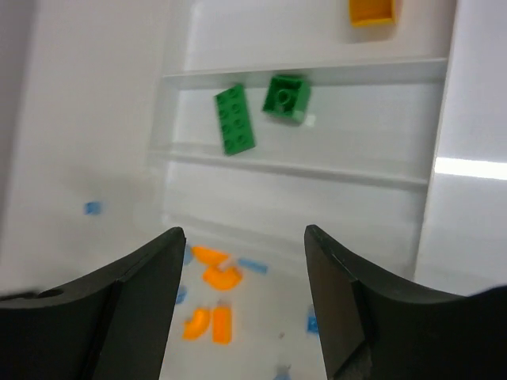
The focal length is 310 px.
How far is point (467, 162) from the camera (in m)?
0.214
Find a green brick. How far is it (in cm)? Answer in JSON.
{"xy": [238, 138], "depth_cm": 29.2}
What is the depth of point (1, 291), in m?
0.518
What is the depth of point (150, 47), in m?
0.380
